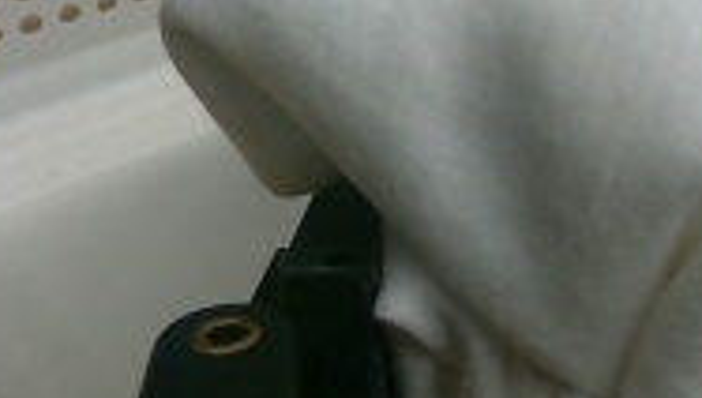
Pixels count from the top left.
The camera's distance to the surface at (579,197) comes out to 7.1 centimetres.
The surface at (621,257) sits 7.1 centimetres from the camera.
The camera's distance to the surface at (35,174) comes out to 30.8 centimetres.
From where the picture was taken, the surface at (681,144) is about 6.5 centimetres away.
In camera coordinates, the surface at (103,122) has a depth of 32.9 centimetres.
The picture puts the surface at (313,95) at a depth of 7.8 centimetres.
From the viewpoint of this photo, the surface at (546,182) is 7.2 centimetres away.
